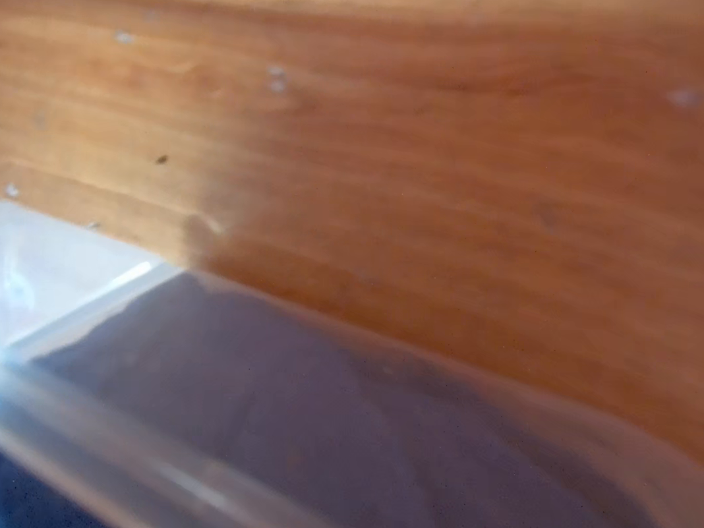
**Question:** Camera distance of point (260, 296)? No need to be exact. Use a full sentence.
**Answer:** Point (260, 296) lies at roughly 95 mm from the camera.

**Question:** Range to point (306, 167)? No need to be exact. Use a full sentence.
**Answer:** From where the picture was taken, point (306, 167) is about 84 mm away.

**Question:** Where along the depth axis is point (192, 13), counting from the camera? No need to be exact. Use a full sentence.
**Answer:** The z-distance from the camera to point (192, 13) is 79 mm.

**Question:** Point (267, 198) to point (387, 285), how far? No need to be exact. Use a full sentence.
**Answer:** Point (267, 198) and point (387, 285) are 28 mm apart.

